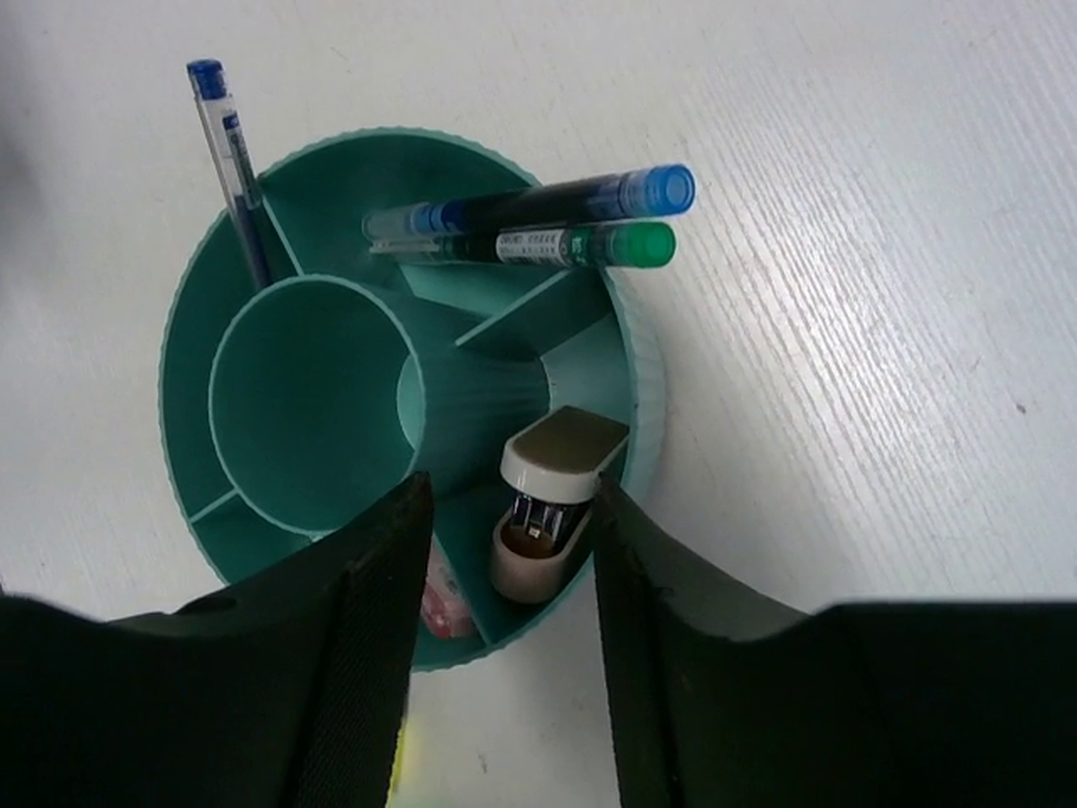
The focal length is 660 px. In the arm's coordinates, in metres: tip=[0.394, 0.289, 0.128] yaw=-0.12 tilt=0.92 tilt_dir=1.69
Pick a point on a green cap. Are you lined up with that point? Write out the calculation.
Green cap: at (645, 244)
Spot straight below the gripper: (536, 479)
Offset right in the picture ~ 0.031 m
Offset up in the picture ~ 0.052 m
Picture right, in the arm's axes = (cos(yaw), sin(yaw)) = (cos(-0.12), sin(-0.12)) = (0.993, -0.120)
Picture up, in the arm's axes = (-sin(yaw), cos(yaw)) = (0.120, 0.993)
Move = offset right * picture right + offset up * picture up = 0.031 * (0.993, -0.120) + 0.052 * (0.120, 0.993) = (0.037, 0.048) m
New position = tip + move = (0.394, 0.289) + (0.037, 0.048) = (0.431, 0.337) m
Distance to move = sqrt(0.037**2 + 0.048**2) = 0.061 m
Lined up (within 0.02 m)? 0.061 >= 0.02, so no
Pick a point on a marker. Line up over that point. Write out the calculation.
Marker: at (663, 189)
Spot straight below the gripper: (536, 479)
Offset right in the picture ~ 0.035 m
Offset up in the picture ~ 0.060 m
Picture right, in the arm's axes = (cos(yaw), sin(yaw)) = (cos(-0.12), sin(-0.12)) = (0.993, -0.120)
Picture up, in the arm's axes = (-sin(yaw), cos(yaw)) = (0.120, 0.993)
Move = offset right * picture right + offset up * picture up = 0.035 * (0.993, -0.120) + 0.060 * (0.120, 0.993) = (0.042, 0.055) m
New position = tip + move = (0.394, 0.289) + (0.042, 0.055) = (0.436, 0.344) m
Distance to move = sqrt(0.042**2 + 0.055**2) = 0.069 m
Lined up before moving (within 0.02 m)? 0.069 >= 0.02, so no
